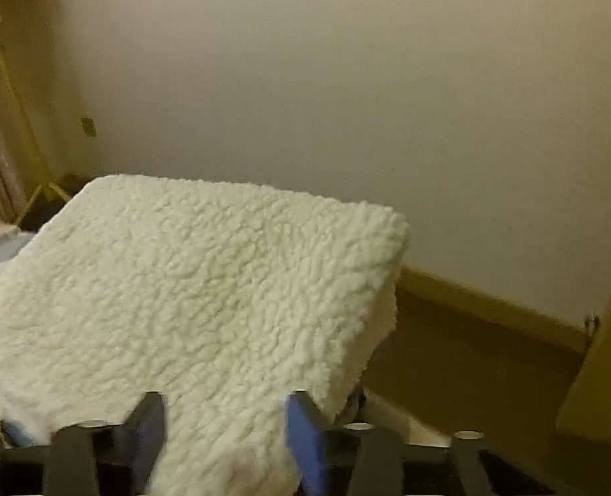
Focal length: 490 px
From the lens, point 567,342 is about 1.266 m away.
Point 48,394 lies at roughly 0.256 m from the camera.
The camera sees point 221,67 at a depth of 1.455 m.
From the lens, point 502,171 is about 1.178 m away.
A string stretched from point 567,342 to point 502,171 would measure 0.527 m.
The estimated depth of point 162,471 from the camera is 0.212 m.
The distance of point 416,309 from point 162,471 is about 1.306 m.
